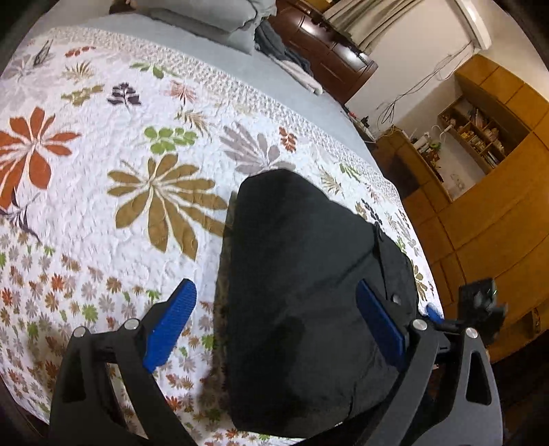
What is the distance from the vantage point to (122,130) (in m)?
0.192

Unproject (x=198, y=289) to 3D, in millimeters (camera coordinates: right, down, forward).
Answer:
(-65, 54, 162)

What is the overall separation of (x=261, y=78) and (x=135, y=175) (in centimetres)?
74.1

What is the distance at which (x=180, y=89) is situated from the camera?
0.340 metres

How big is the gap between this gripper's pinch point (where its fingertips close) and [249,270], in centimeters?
4.2

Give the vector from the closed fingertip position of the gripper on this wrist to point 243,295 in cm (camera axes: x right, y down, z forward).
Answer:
(-2.5, 1.9, 2.4)

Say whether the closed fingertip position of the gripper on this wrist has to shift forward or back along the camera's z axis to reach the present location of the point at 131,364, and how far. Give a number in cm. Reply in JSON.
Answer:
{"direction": "back", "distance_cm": 8.7}

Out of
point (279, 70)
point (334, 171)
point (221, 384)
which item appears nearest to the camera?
point (221, 384)

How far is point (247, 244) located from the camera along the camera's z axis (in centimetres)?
18.5

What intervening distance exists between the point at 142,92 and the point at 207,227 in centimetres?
28.8

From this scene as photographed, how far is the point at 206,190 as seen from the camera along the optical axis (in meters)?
0.239

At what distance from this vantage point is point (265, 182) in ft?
0.742

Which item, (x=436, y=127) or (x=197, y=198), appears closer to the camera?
(x=197, y=198)

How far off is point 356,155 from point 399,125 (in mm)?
1936

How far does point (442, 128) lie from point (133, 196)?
3069mm

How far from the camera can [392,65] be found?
144.1 cm

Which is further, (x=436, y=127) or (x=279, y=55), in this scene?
(x=436, y=127)

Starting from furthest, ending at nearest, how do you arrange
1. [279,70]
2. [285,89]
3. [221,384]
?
1. [279,70]
2. [285,89]
3. [221,384]

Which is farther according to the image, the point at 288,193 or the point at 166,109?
the point at 166,109

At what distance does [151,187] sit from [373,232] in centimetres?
25.9

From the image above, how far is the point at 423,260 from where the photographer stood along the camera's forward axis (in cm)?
63.4

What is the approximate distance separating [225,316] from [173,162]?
0.609 ft

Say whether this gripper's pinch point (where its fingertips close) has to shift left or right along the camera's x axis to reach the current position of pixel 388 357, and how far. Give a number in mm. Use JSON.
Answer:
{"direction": "right", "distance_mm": 47}

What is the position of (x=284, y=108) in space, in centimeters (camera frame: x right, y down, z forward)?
(2.8, -37.5, 60.7)

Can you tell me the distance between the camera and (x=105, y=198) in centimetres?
14.3

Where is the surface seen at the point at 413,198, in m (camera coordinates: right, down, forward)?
(1.301, -0.253, 1.673)

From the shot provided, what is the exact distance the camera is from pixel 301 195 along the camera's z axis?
209 millimetres
